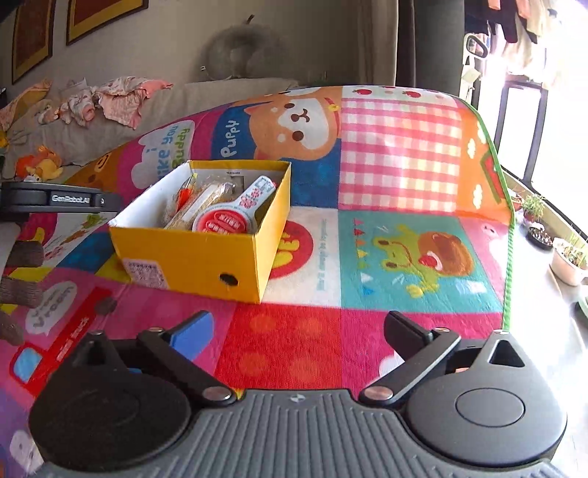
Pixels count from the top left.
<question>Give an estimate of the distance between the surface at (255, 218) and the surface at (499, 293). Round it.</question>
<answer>12 in</answer>
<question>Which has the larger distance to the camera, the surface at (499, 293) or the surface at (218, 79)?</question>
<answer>the surface at (218, 79)</answer>
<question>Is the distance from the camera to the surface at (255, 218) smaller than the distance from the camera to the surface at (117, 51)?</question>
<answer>yes</answer>
